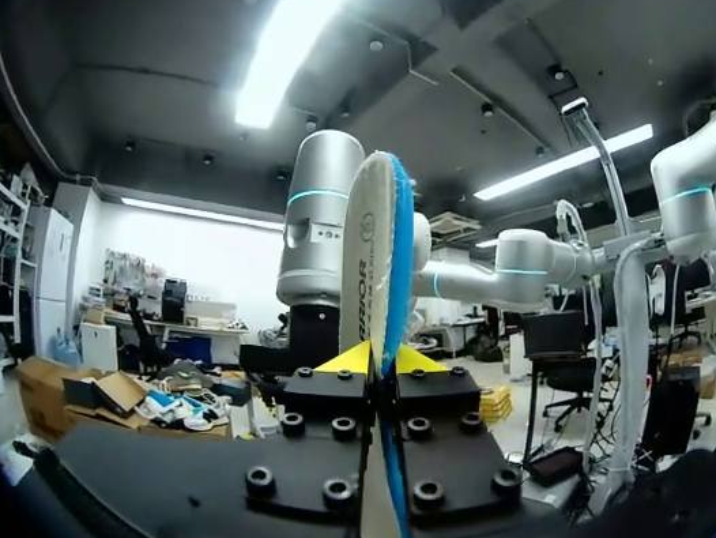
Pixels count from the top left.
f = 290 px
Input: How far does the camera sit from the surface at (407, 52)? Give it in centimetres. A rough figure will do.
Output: 202 cm.
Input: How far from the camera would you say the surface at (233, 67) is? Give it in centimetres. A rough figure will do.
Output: 222 cm.
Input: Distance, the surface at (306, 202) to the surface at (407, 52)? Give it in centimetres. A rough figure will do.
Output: 256 cm.
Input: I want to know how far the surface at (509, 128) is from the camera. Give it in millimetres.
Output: 3114 mm.
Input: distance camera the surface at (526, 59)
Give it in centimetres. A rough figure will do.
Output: 190 cm.
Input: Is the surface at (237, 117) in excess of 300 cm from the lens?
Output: No.
